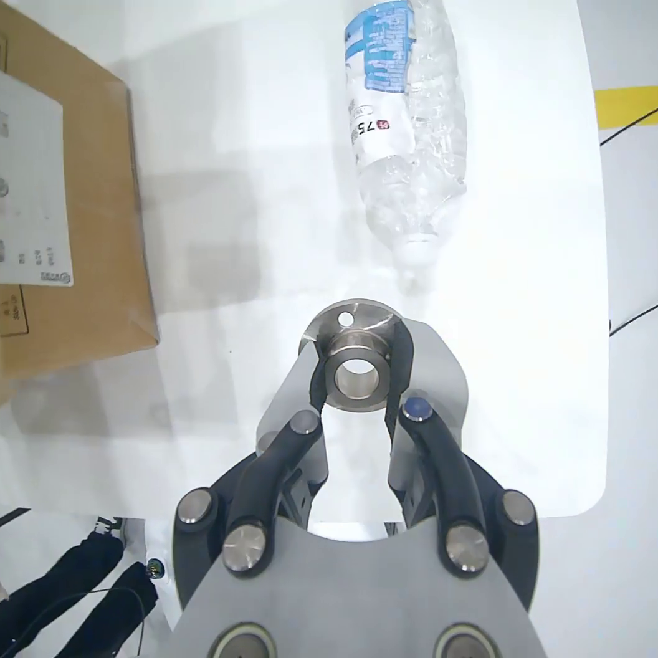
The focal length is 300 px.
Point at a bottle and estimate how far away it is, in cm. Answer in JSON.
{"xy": [401, 67], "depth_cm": 17.7}
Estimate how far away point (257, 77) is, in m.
0.234
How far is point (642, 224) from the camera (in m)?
0.734
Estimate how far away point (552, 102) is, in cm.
21.5
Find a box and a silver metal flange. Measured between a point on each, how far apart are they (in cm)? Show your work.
Box: at (91, 309), depth ≈ 21.9 cm
Silver metal flange: at (354, 332), depth ≈ 12.4 cm
Difference across the image ≈ 20.7 cm
Depth difference = 21.9 - 12.4 = 9.5 cm
Straight-line distance = √(difference across the image² + depth difference²) = √(20.7² + 9.5²) = 22.8 cm
